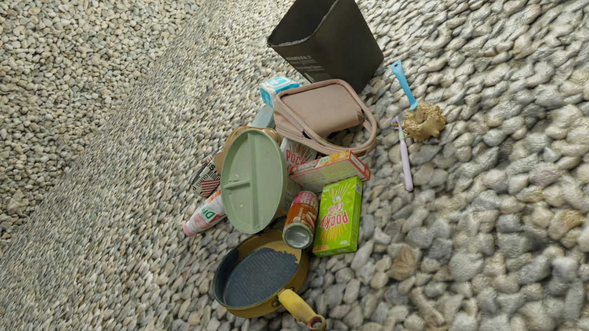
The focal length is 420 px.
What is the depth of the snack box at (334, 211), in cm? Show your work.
Edges: (341, 181), (334, 255)
Real size across the line of sight: about 14.6 cm
Apparent size = sqrt((341 - 334)^2 + (255 - 181)^2) = 74 px
Distance = focal length * real size / apparent size = 420 * 14.6 / 74 = 82.9 cm
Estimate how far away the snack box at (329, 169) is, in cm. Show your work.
Edges: (294, 181), (363, 163)
Real size across the line of sight: about 14.9 cm
Apparent size = sqrt((363 - 294)^2 + (181 - 163)^2) = 71 px
Distance = focal length * real size / apparent size = 420 * 14.9 / 71 = 88.1 cm
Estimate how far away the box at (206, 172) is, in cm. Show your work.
Edges: (222, 148), (192, 189)
Real size across the line of sight: about 15.0 cm
Apparent size = sqrt((222 - 192)^2 + (189 - 148)^2) = 51 px
Distance = focal length * real size / apparent size = 420 * 15.0 / 51 = 123.5 cm
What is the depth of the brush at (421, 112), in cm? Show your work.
Edges: (391, 64), (444, 128)
Real size across the line of sight: about 17.1 cm
Apparent size = sqrt((444 - 391)^2 + (128 - 64)^2) = 83 px
Distance = focal length * real size / apparent size = 420 * 17.1 / 83 = 86.5 cm
